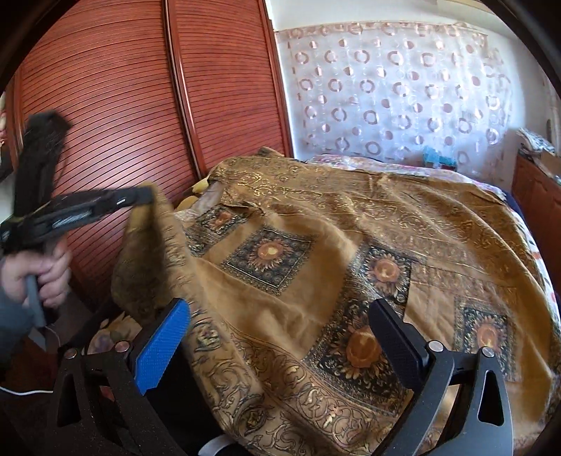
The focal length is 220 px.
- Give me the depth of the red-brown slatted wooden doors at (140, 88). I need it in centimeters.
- Around 57.4 cm.
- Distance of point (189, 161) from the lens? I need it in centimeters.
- 87.9 cm, roughly.
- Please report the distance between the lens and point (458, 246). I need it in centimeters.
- It's about 23.0 cm away.
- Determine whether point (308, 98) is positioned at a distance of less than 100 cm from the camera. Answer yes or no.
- no
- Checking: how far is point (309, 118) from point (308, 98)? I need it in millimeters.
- Estimated: 224 mm.
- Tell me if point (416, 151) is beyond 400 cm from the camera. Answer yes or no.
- no
